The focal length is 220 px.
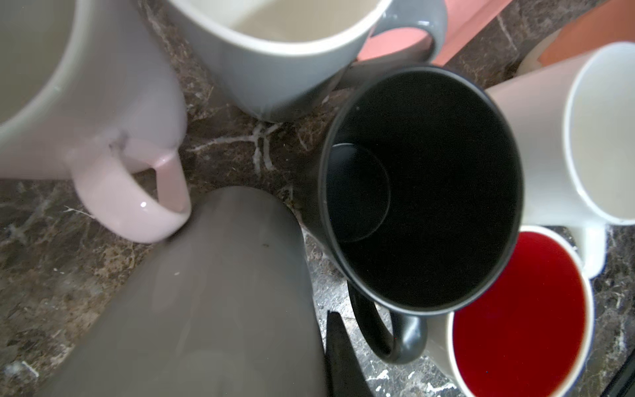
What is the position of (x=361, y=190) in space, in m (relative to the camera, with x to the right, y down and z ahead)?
(0.035, -0.005, 0.169)

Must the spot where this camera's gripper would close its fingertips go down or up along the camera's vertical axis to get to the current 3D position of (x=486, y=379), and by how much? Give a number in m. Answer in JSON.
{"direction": "down", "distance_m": 0.039}

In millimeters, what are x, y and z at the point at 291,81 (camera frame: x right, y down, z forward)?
(-8, -37, 76)

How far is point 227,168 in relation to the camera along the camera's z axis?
0.511 feet

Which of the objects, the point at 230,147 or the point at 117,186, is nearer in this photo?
the point at 117,186

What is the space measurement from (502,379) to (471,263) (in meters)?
0.081

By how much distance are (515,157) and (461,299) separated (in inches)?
2.09

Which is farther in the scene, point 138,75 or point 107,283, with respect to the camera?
point 107,283

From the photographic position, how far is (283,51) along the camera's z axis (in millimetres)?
61

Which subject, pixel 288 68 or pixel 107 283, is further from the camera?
pixel 107 283

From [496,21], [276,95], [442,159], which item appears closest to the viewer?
[276,95]

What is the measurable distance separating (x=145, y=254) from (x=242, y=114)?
109 millimetres

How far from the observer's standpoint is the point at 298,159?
0.539 ft

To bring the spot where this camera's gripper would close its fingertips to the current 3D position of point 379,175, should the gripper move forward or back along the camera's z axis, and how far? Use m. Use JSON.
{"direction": "forward", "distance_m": 0.077}

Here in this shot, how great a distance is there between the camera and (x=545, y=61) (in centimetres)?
16.5

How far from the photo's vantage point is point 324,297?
0.170 metres

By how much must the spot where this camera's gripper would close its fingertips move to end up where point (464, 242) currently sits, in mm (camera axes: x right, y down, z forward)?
(67, -32, 5)

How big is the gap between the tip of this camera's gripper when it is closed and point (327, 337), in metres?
0.018

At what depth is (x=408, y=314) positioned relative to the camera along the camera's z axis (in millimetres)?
75

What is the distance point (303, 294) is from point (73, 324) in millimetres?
166

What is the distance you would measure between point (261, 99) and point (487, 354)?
183 mm

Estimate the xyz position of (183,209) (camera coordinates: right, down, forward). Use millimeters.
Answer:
(-52, 4, 87)

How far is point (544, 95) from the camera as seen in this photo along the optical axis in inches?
4.23

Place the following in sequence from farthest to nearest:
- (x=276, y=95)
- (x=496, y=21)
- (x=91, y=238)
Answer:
(x=496, y=21) → (x=91, y=238) → (x=276, y=95)

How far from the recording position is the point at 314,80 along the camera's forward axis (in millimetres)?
80

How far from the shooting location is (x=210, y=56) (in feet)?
0.229
